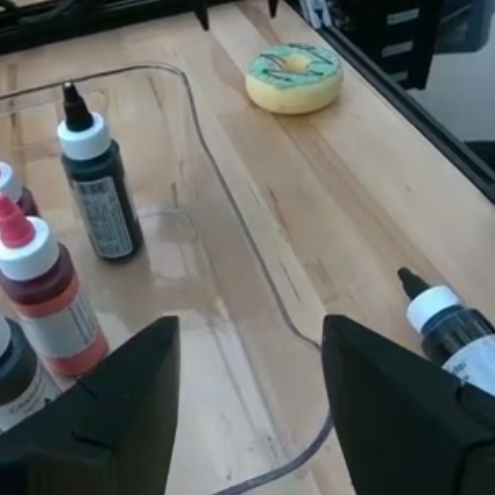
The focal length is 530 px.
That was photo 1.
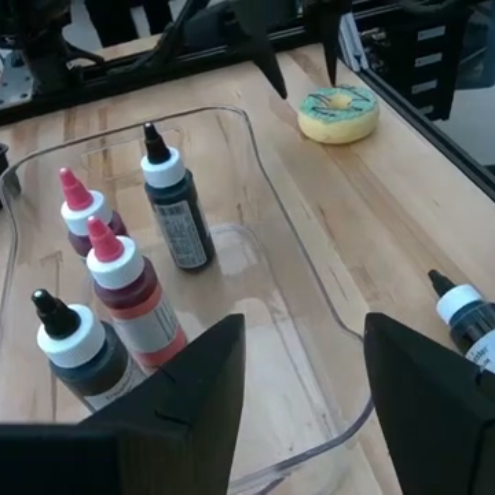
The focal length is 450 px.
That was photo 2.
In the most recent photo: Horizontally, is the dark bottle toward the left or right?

Left

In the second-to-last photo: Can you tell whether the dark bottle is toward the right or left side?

Right

